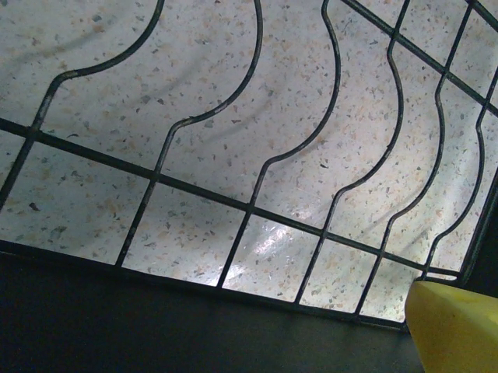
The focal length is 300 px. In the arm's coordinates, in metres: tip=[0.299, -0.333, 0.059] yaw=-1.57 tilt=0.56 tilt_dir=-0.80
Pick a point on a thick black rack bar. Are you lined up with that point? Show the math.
Thick black rack bar: pixel (33, 135)
Spot straight below the gripper: (211, 254)
Gap right in the image ≈ -0.063 m
Gap up in the image ≈ 0.050 m
Image right, in the arm's axes = (cos(yaw), sin(yaw)) = (cos(-1.57), sin(-1.57)) = (0.001, -1.000)
Image up, in the arm's axes = (-sin(yaw), cos(yaw)) = (1.000, 0.001)
Move = gap right * image right + gap up * image up = -0.063 * (0.001, -1.000) + 0.050 * (1.000, 0.001) = (0.050, 0.063) m
New position = tip + move = (0.299, -0.333) + (0.050, 0.063) = (0.349, -0.270) m
Length of the move = sqrt(0.050^2 + 0.063^2) = 0.080 m
Lined up (within 0.02 m)? 0.080 >= 0.02, so no
